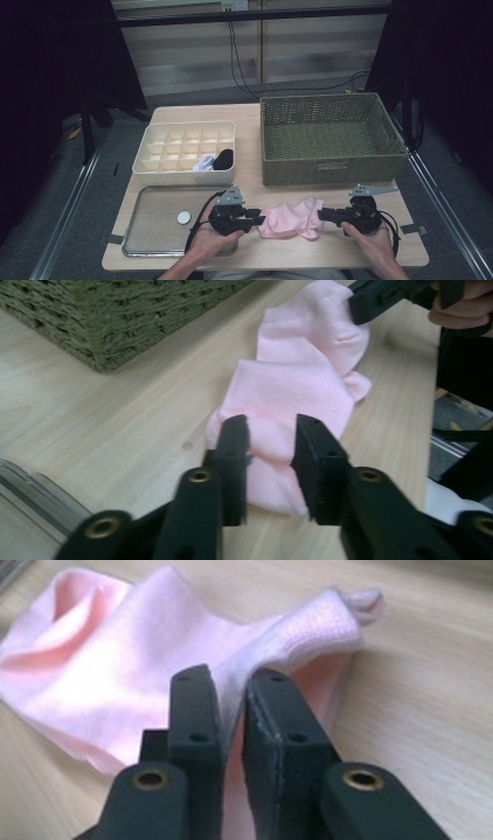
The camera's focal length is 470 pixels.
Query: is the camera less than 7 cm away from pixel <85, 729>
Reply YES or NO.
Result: NO
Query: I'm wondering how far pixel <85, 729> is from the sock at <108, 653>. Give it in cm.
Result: 2.9 cm
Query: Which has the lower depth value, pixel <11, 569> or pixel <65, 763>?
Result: pixel <65, 763>
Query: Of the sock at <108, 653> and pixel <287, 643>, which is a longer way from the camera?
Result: the sock at <108, 653>
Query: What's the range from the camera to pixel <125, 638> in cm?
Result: 16.2 cm
